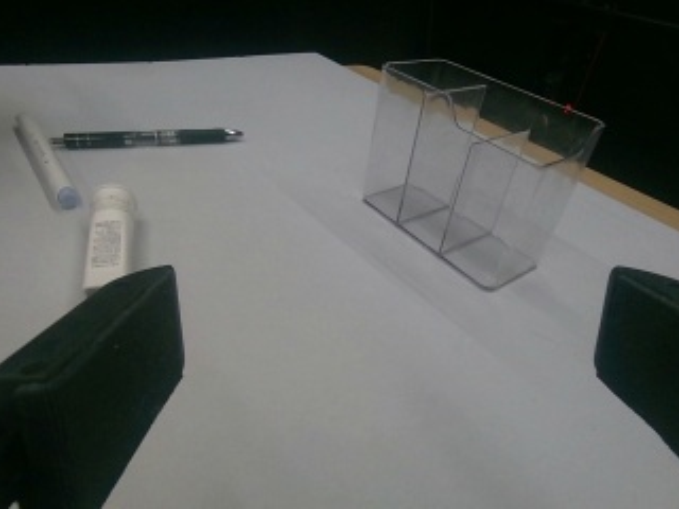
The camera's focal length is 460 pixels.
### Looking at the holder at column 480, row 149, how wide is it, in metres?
0.131 metres.

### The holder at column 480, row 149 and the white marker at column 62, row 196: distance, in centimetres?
25.7 centimetres.

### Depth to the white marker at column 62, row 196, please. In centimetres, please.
29.0 centimetres.

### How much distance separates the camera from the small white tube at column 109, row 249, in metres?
0.235 metres.

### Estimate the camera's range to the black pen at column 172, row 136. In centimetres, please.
38.5 centimetres.

